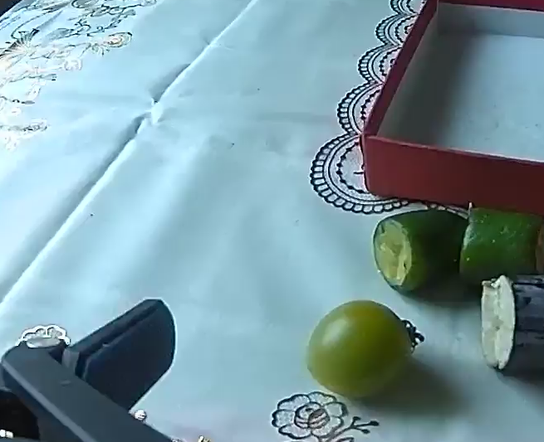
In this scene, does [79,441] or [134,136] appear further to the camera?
[134,136]

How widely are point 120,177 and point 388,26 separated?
221mm

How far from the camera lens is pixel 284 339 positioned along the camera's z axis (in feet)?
0.783

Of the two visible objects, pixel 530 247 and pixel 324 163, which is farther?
pixel 324 163

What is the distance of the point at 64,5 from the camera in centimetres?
57.7

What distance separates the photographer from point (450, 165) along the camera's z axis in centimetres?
25.6

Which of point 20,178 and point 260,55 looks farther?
point 260,55

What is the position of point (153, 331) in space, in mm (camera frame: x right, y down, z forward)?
(-27, 24, 134)

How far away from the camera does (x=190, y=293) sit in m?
0.265

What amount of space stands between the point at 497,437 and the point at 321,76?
0.847 ft

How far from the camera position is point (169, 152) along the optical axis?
0.346m

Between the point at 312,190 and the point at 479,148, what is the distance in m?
0.088

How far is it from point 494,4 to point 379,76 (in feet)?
0.323

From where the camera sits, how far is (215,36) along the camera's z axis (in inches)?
17.86

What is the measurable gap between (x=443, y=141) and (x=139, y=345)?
0.748ft

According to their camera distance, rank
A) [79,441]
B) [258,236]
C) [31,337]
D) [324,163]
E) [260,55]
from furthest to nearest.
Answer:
[260,55]
[324,163]
[258,236]
[31,337]
[79,441]

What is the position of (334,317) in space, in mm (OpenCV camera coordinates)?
(21, 33, 210)

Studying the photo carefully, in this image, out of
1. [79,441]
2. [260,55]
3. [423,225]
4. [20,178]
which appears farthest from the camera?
[260,55]

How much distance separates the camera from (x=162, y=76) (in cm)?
41.5

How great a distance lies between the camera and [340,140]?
33.0 centimetres

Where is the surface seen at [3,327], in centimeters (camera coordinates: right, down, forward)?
(-12.4, 5.1, 26.4)

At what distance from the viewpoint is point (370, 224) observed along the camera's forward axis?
10.97 inches

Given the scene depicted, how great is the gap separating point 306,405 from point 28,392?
0.140 meters
